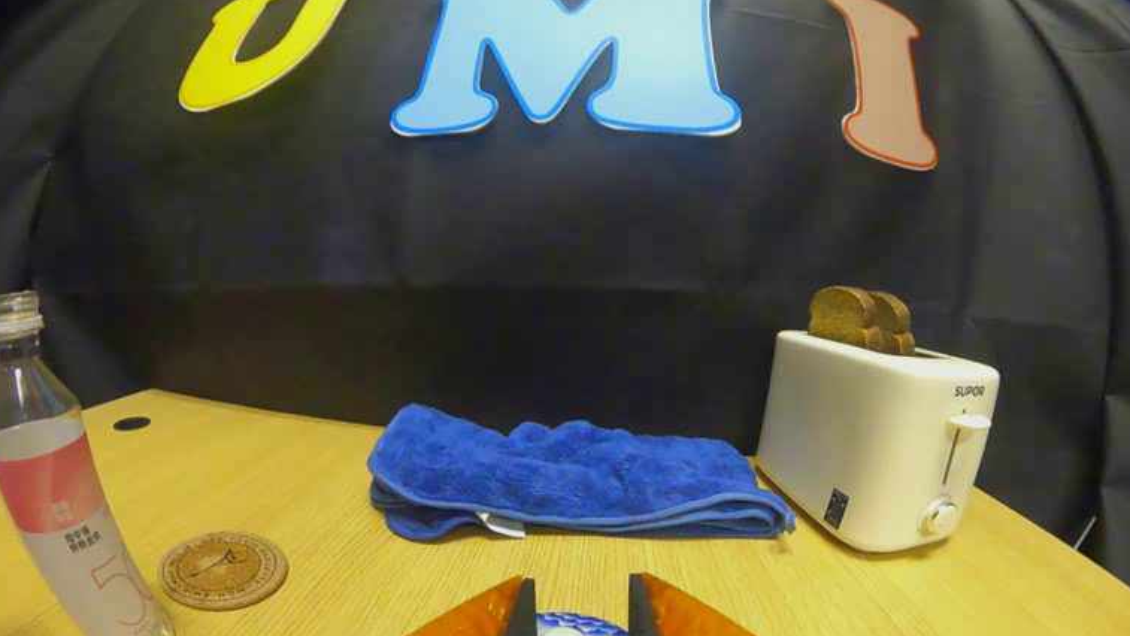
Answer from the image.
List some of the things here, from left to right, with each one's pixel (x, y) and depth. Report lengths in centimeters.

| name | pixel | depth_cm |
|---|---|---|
| round wooden coaster | [217, 571] | 19.6 |
| blue towel | [433, 471] | 31.9 |
| toasted bread slice | [839, 312] | 34.7 |
| white toaster | [884, 451] | 25.8 |
| toasted bread slice | [891, 315] | 32.3 |

